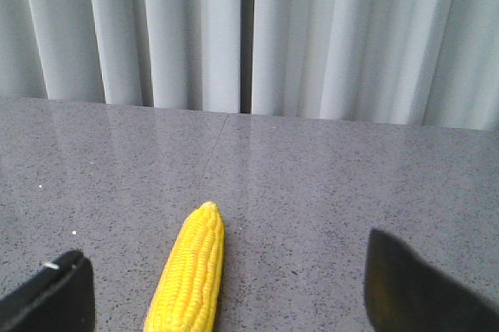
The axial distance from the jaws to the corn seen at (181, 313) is 0.149 m.
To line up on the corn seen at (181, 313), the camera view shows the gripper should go down.
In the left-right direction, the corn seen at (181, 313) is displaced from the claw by 0.034 m to the left.
